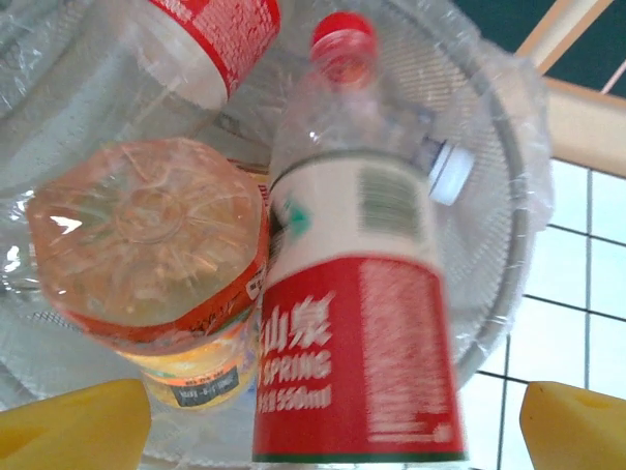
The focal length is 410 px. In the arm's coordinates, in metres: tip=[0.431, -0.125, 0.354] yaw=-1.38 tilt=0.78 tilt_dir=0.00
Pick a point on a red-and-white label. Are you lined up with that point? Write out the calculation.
Red-and-white label: at (357, 383)
Spot straight below the gripper: (330, 398)
Error right in the image ≈ 0.007 m
Error up in the image ≈ 0.004 m
Image right, in the arm's axes = (cos(yaw), sin(yaw)) = (cos(-1.38), sin(-1.38)) = (0.190, -0.982)
Image up, in the arm's axes = (-sin(yaw), cos(yaw)) = (0.982, 0.190)
Move = error right × image right + error up × image up = 0.007 × (0.190, -0.982) + 0.004 × (0.982, 0.190) = (0.005, -0.006) m
Goal = tip + move = (0.431, -0.125) + (0.005, -0.006) = (0.436, -0.131) m
Length of the move = √(0.005² + (-0.006)²) = 0.008 m
Lined up (within 0.02 m)? 0.008 < 0.02, so yes
